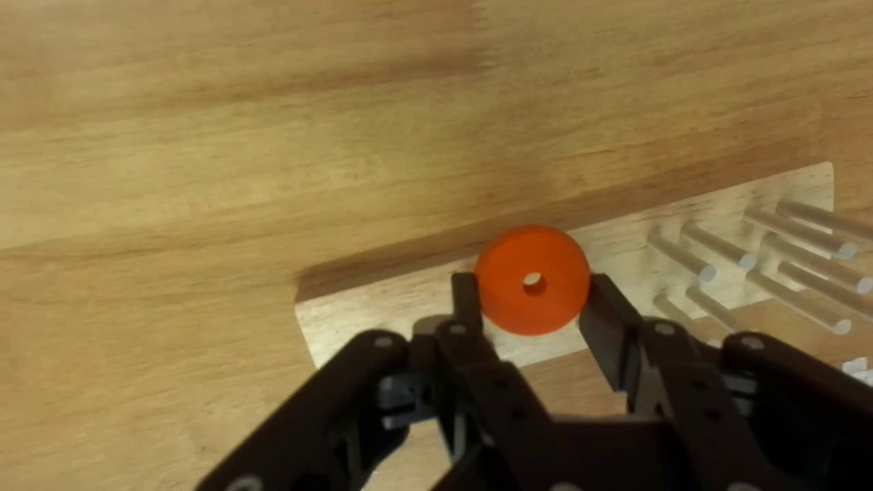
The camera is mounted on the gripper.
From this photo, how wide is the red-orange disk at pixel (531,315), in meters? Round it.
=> I'd put it at 0.03 m.
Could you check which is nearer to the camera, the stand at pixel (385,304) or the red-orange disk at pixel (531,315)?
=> the red-orange disk
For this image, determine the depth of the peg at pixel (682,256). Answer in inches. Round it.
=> That's 7 in.
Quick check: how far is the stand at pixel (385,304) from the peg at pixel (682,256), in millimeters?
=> About 112 mm.
